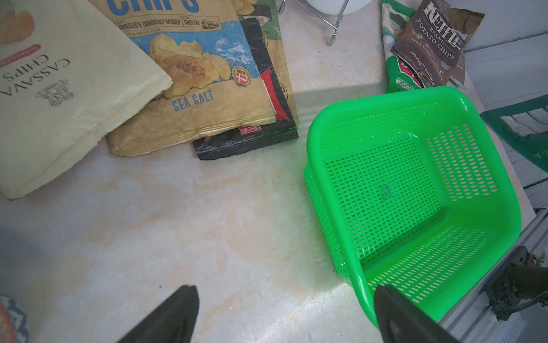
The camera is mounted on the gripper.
the bright-green basket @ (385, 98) horizontal offset from tool tip	0.146 m right
forward fingertip travel left to the bright-green basket	0.223 m
